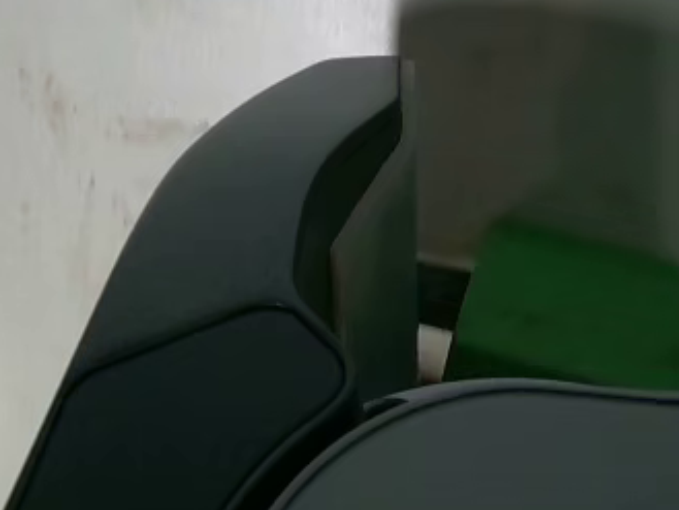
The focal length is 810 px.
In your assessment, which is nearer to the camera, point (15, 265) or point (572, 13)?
point (572, 13)

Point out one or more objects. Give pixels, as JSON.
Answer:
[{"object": "green cube", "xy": [580, 308]}]

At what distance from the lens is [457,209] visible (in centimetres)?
16.2

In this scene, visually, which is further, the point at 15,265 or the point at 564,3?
the point at 15,265

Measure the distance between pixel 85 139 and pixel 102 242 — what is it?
0.092 ft

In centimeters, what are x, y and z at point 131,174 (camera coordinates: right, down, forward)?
(-4.7, -1.8, 18.3)

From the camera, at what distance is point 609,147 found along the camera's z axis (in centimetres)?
14.4

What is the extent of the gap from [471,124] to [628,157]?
0.096 ft

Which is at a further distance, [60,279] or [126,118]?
[60,279]

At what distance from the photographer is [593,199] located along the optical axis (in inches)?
5.93

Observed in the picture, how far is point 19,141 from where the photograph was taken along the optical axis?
18.8 centimetres

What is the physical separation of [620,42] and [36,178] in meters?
0.14

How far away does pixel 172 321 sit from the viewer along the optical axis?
7.8 cm

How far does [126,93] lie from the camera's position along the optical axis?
171 mm

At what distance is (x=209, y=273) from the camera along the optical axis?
8.2 cm

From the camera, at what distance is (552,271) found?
0.488 feet

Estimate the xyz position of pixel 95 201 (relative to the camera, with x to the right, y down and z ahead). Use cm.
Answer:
(-5.7, -1.3, 19.1)
